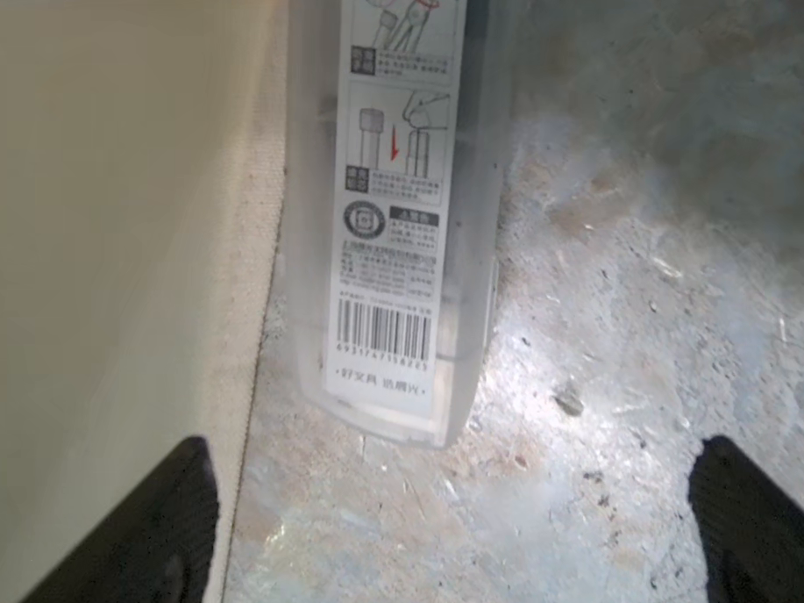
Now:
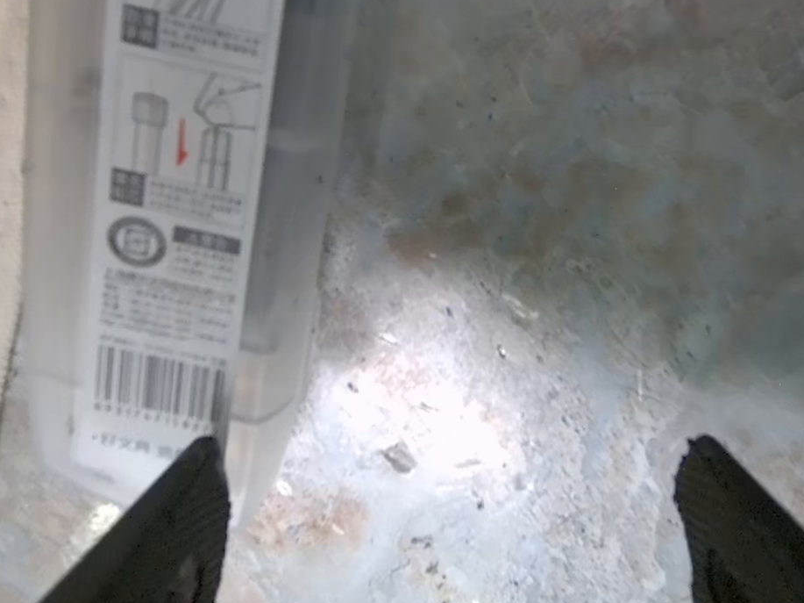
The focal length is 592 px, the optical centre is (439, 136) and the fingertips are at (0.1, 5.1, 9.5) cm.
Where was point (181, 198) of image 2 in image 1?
[395, 185]
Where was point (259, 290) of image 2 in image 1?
[453, 253]
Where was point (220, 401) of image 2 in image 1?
[427, 343]
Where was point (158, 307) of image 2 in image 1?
[380, 269]
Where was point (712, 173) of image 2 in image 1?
out of view
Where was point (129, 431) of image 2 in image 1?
[361, 367]
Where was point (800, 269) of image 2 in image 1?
out of view
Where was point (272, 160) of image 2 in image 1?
[459, 151]
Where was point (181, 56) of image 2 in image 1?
[392, 79]
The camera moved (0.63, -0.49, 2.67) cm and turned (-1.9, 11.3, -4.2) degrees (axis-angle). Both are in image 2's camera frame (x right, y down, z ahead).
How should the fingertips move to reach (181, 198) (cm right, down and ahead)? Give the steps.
Match in image 1: (395, 185)
Lens distortion: small
With the camera's turn undone = (395, 185) rotated by (1.9, -11.3, 4.2) degrees = (272, 159)
Shift in x = 272 − 181 = 91 px
Pixels from centre = 272 − 439 = -167 px
Depth = (focal length × move right − pixels from centre × move ahead) ÷ shift = (592 × 0.63 − (-167) × 2.67) ÷ 91 = (372.96 − (-445.89)) ÷ 91 = 818.85 ÷ 91 = 9.0 cm
Right of the camera = (x − centre x) × depth ÷ focal length = (181 − 439) × 9.0 ÷ 592 = -3.9 cm
Down from the camera = (y − centre y) × depth ÷ focal length = (198 − 136) × 9.0 ÷ 592 = 0.9 cm
From the fingertips = (right, down, depth) − fingertips = (-3.9, 0.9, 9.0) − (0.1, 5.1, 9.5) = (-4.0, -4.2, -0.5) cm
Between the fingers? no
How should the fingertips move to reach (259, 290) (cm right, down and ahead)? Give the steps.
Match in image 1: (453, 253)
Lens distortion: small
With the camera's turn undone = (453, 253) rotated by (1.9, -11.3, 4.2) degrees = (328, 231)
Shift in x = 328 − 259 = 69 px
Pixels from centre = 328 − 439 = -111 px
Depth = (focal length × move right − pixels from centre × move ahead) ÷ shift = (592 × 0.63 − (-111) × 2.67) ÷ 69 = (372.96 − (-296.37)) ÷ 69 = 669.33 ÷ 69 = 9.7 cm
Right of the camera ≈ -3.0 cm
Down from the camera ≈ 2.3 cm
From the fingertips = (right, down, depth) − fingertips = (-3.0, 2.3, 9.7) − (0.1, 5.1, 9.5) = (-3.1, -2.8, 0.2) cm
Between the fingers? no
